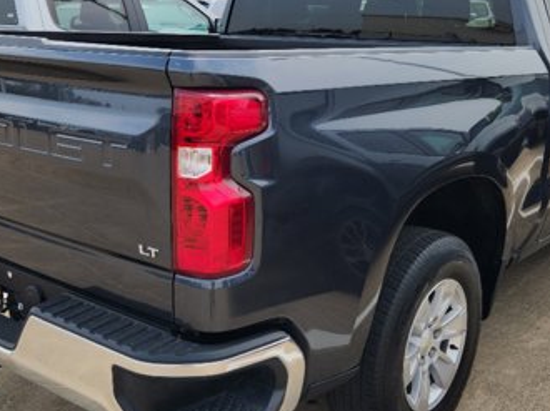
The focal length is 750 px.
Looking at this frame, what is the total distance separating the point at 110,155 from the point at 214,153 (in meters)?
0.31

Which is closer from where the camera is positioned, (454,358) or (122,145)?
(122,145)

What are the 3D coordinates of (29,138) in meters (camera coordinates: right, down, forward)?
(-0.71, -0.19, 2.16)

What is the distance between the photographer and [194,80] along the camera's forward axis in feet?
5.87

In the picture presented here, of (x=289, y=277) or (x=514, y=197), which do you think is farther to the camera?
(x=514, y=197)

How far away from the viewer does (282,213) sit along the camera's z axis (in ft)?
6.36

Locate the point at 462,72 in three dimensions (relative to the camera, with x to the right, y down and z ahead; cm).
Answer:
(67, -48, 264)

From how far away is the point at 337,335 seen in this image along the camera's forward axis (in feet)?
7.22

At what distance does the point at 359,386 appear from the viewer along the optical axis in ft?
8.07

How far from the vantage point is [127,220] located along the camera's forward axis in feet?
6.49

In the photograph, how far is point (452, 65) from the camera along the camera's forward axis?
259 cm

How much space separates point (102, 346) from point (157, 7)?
5194mm

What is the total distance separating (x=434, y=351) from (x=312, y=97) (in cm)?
122

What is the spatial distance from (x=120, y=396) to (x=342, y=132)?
0.93 m

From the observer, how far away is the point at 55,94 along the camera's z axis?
2.09m

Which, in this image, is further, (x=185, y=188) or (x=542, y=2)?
(x=542, y=2)

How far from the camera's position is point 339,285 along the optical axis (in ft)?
7.07

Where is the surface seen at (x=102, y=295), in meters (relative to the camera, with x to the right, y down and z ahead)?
(-0.49, 0.25, 2.13)

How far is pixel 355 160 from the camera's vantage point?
2140 mm

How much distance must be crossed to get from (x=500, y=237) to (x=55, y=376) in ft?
6.11

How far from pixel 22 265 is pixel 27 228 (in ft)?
0.45

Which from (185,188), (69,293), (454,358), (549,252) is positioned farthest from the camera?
(549,252)

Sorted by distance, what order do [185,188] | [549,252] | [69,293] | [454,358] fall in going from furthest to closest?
[549,252] > [454,358] > [69,293] > [185,188]
